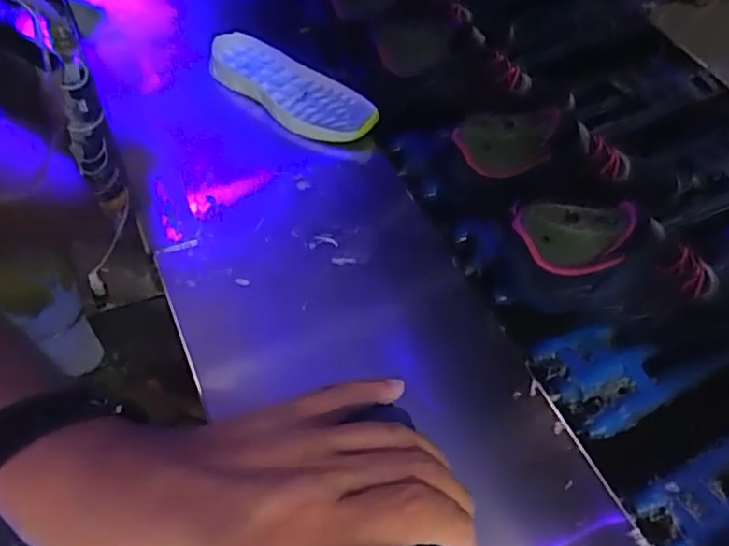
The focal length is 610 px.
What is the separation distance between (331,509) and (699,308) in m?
0.420

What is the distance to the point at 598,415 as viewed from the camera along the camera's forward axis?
1.653ft

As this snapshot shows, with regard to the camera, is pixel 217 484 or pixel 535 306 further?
pixel 535 306

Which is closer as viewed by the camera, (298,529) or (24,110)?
(298,529)

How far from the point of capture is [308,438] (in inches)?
9.93

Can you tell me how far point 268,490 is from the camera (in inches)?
8.85

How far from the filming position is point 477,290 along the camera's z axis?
1.829ft

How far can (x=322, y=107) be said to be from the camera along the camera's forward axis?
0.655 m

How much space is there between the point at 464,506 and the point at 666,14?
3.157ft

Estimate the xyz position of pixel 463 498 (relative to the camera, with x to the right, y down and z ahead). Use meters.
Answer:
(0.041, 0.094, 0.257)

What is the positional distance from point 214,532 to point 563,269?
1.258ft

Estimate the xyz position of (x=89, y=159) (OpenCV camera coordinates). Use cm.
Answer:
(-22.4, -9.2, 49.9)

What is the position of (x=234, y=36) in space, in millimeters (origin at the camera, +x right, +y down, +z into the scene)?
(-148, -268, 697)

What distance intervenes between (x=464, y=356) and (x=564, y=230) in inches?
5.62

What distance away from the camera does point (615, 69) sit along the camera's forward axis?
76.6cm

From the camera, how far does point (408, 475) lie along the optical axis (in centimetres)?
24.6

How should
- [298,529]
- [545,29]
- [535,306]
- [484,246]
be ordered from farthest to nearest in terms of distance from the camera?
[545,29] > [484,246] > [535,306] > [298,529]

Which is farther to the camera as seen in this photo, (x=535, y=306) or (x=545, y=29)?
(x=545, y=29)

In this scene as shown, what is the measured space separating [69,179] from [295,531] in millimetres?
617

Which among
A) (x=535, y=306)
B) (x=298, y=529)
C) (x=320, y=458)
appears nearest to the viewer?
(x=298, y=529)

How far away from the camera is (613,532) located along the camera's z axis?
419 mm

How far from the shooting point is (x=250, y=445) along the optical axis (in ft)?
0.804

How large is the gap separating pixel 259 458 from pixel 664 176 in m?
0.566
